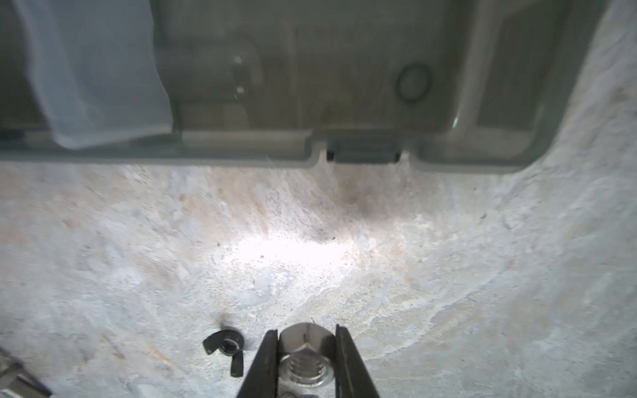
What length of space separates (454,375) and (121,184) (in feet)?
0.861

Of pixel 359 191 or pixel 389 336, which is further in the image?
pixel 389 336

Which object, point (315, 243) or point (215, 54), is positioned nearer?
point (215, 54)

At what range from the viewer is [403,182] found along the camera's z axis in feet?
0.396

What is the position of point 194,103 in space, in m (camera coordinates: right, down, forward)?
(-0.059, -0.054, 0.117)

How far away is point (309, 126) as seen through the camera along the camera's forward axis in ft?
0.375

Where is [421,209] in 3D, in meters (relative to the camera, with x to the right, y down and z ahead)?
(0.064, -0.003, 0.125)

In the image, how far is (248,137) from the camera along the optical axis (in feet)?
0.394

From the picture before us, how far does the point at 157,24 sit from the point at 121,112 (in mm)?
49

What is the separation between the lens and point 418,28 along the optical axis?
95 mm

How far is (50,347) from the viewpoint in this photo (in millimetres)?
212

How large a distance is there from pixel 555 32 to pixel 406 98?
47mm

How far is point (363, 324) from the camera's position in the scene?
0.158 metres

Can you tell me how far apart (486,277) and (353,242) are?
0.083 metres

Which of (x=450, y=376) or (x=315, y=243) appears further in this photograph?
(x=450, y=376)

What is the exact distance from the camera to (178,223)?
0.147m

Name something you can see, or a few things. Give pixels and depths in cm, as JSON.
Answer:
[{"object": "black wing nut", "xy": [226, 347], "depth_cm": 17.6}, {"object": "silver hex nut", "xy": [306, 358], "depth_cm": 8.4}]

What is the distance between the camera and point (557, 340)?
0.471 feet
